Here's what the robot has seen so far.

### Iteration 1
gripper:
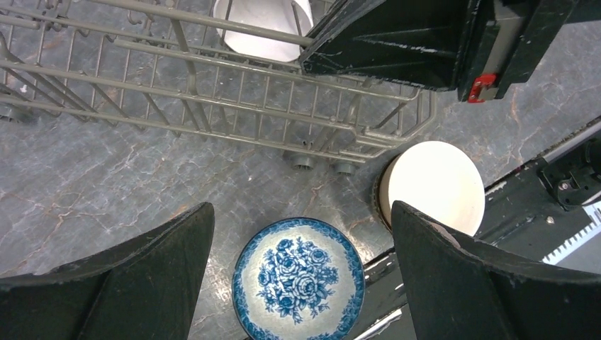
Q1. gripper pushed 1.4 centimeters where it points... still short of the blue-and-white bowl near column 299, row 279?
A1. yes


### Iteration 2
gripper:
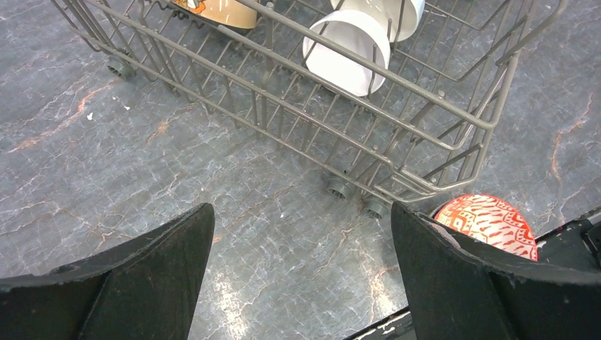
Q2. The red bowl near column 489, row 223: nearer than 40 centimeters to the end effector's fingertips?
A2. yes


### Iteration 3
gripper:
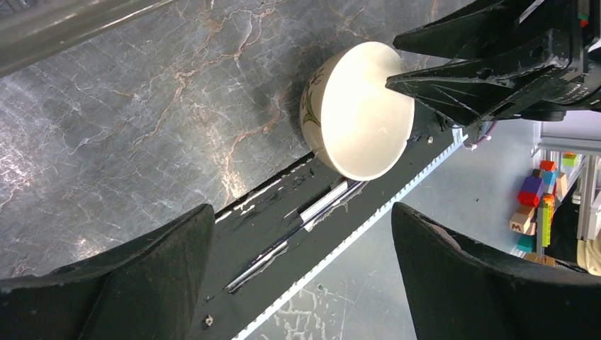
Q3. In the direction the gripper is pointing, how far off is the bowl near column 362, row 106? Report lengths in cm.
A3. about 15.1 centimeters

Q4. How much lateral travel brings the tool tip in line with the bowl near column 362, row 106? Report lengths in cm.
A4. 5.6 centimeters to the right


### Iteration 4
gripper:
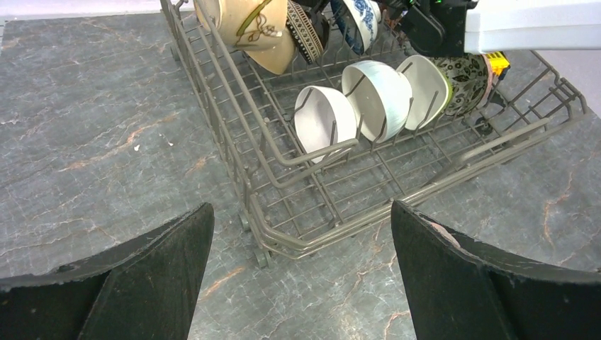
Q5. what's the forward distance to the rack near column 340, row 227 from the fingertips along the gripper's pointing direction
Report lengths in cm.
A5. about 5.5 centimeters

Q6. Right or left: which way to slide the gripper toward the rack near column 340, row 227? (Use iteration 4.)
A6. right

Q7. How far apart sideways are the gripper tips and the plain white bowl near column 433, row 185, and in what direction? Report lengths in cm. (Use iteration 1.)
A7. 14.7 centimeters to the right

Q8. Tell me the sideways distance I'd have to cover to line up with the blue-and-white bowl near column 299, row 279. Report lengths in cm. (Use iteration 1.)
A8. 0.4 centimeters to the left

